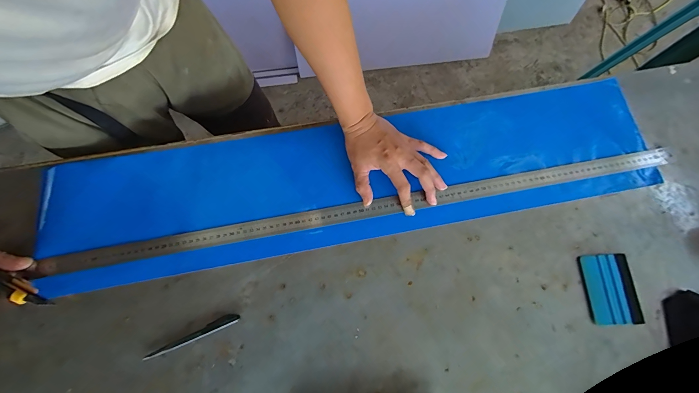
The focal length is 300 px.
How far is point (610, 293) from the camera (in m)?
0.43
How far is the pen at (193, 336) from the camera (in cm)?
41.0
